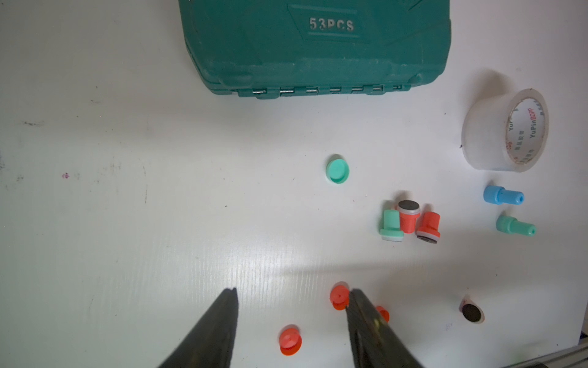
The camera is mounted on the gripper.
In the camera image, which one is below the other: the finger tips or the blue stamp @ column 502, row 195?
the finger tips
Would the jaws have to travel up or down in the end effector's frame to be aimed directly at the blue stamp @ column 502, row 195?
down
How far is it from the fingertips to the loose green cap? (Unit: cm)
16.3 cm
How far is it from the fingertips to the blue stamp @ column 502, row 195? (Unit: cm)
37.1 cm
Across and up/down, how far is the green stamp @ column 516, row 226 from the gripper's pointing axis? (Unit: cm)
right by 34.4 cm; down by 10.9 cm
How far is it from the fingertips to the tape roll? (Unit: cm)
32.3 cm
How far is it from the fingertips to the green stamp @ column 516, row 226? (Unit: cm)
40.8 cm
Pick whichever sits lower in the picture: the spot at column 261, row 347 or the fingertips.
the spot at column 261, row 347
